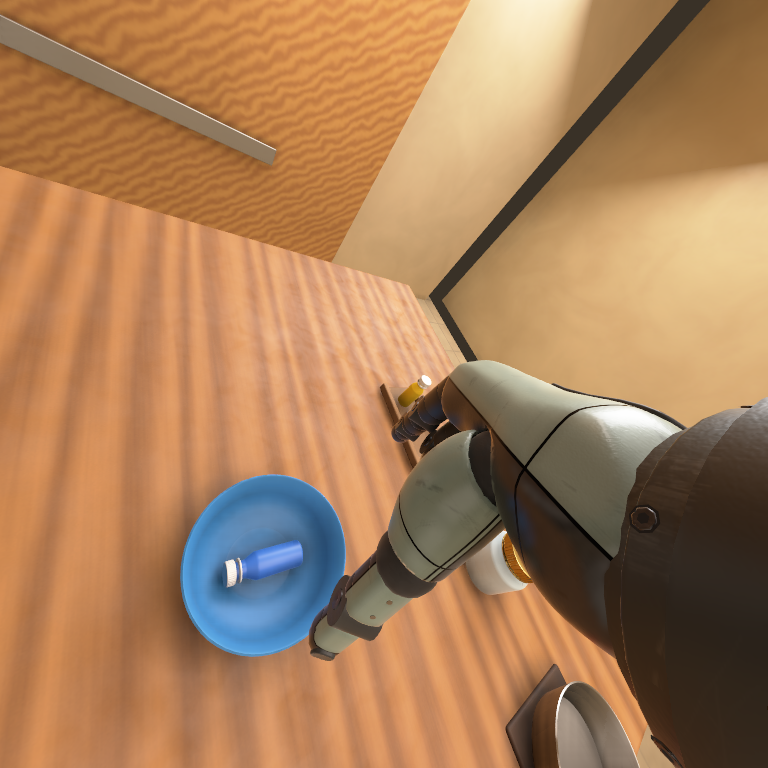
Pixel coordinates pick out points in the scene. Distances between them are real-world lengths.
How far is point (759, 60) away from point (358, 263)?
2.206m

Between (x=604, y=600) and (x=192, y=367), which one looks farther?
(x=192, y=367)

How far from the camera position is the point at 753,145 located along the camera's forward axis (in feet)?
4.983

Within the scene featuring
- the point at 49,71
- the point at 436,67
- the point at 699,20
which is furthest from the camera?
the point at 699,20

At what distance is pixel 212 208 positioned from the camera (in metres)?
1.475

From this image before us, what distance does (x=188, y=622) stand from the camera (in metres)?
0.279

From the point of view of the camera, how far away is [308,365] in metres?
0.530

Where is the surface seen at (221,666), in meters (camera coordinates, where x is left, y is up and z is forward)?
(0.142, -0.246, 0.274)

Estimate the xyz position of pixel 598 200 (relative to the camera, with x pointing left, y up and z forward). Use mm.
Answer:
(-1373, 1175, 2015)

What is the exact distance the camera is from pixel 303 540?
0.356 meters

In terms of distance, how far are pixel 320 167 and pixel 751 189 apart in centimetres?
208.0

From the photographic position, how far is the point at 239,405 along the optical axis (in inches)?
16.59

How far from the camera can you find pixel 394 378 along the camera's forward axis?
637 millimetres

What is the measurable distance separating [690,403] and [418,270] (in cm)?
185.3

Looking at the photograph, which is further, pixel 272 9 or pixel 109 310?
pixel 272 9

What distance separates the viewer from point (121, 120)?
113.0cm

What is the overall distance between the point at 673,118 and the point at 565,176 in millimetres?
554

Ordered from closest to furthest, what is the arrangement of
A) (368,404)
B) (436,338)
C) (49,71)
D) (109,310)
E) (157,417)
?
(157,417) < (109,310) < (368,404) < (436,338) < (49,71)

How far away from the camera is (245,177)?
1416 mm

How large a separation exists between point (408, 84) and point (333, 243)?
79.5 cm

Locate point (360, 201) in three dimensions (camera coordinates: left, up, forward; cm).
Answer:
(12.7, 98.8, 170.3)

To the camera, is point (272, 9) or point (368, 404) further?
point (272, 9)

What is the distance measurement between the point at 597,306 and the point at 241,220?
7.041 feet
